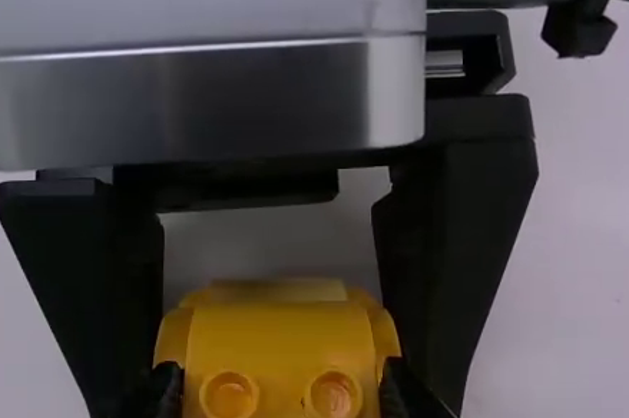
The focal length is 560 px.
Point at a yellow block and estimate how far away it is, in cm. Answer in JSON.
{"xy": [281, 358], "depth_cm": 9.1}
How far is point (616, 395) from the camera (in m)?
0.149
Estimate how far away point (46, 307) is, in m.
0.107
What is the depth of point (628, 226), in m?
0.181
